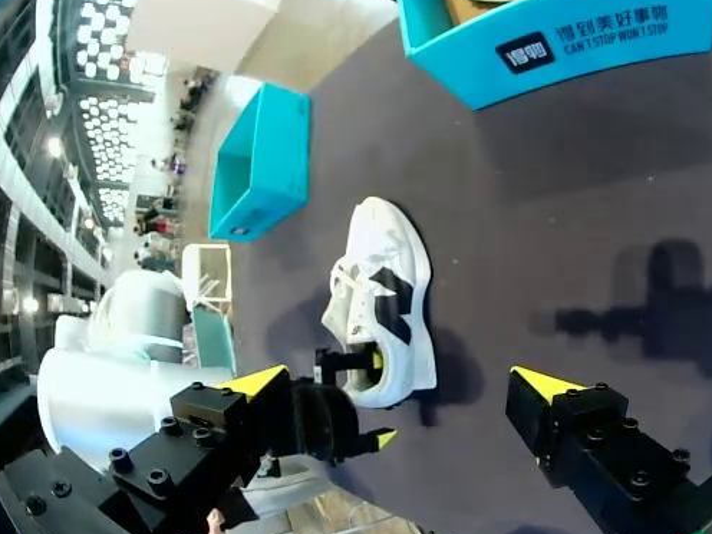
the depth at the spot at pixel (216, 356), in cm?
It's 144.7 cm away.
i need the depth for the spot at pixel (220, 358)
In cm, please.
Somewhere near 146.9 cm.
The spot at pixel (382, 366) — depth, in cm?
36.1 cm, roughly.
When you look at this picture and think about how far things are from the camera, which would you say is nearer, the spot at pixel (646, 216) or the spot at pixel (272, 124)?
That's the spot at pixel (646, 216).
